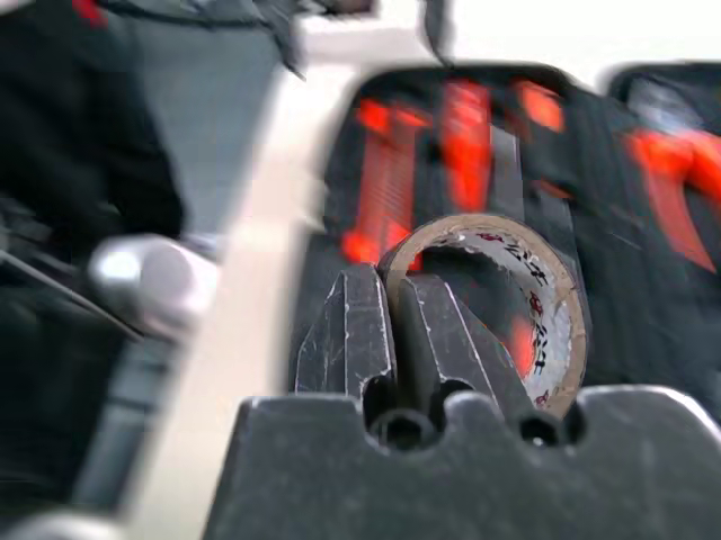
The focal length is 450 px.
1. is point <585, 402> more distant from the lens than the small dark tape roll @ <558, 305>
no
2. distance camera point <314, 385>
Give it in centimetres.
6.6
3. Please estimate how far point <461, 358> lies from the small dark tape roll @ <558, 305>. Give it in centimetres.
4.8
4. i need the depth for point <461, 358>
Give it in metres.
0.063
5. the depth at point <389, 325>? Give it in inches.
2.8
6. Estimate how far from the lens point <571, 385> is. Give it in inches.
3.5
